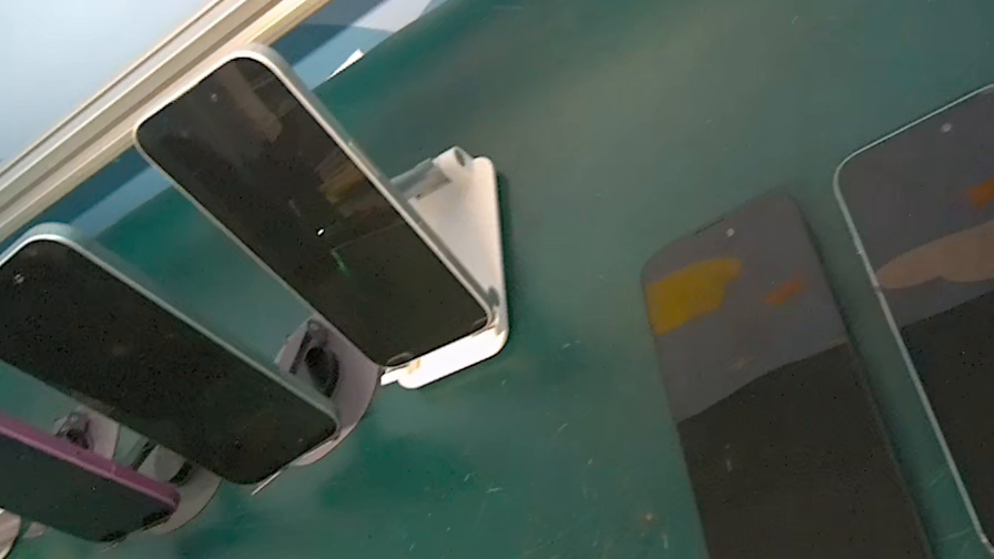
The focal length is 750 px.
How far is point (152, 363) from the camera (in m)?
0.312
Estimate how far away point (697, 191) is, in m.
0.329
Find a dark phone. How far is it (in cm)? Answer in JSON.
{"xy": [814, 535], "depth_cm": 24.9}
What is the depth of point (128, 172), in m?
0.569
